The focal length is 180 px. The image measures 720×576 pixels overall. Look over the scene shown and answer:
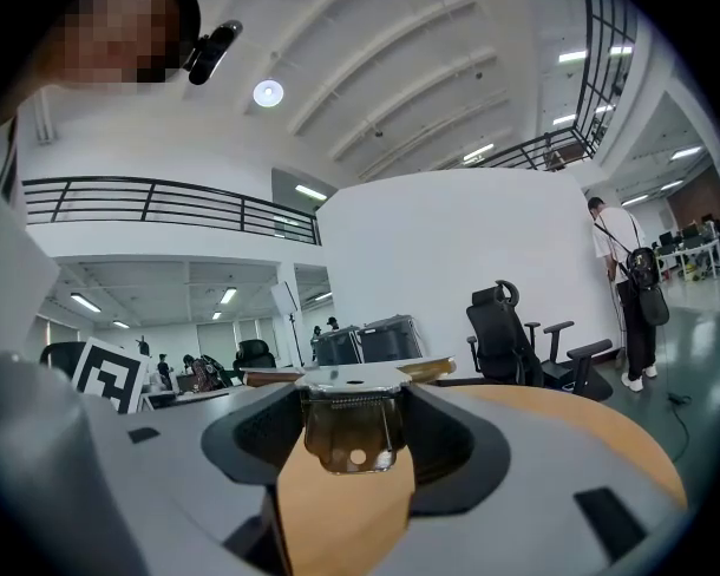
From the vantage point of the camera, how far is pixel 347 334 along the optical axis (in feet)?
8.05

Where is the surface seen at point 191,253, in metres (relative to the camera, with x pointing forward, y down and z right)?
(1.877, -0.503, -2.297)

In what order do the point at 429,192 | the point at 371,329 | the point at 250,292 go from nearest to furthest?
1. the point at 371,329
2. the point at 429,192
3. the point at 250,292

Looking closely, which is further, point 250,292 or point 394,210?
point 250,292

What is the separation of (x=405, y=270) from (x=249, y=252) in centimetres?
241.1

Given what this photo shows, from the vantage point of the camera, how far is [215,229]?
7.120 ft

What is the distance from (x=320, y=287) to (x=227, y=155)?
441.3cm

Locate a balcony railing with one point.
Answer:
(157, 204)

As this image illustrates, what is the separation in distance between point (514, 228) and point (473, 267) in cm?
68.6

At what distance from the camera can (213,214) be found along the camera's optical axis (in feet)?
7.64

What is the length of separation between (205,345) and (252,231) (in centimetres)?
518.2

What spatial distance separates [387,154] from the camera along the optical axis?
5341 mm

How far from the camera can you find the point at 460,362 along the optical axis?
199.1 cm

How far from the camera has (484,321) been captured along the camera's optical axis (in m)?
1.77

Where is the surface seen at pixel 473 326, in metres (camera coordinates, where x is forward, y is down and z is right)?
(1.821, 0.425, 1.294)

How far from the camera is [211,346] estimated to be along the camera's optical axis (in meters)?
5.09

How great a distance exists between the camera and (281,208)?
3.34m

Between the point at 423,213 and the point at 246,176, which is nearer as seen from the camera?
the point at 423,213
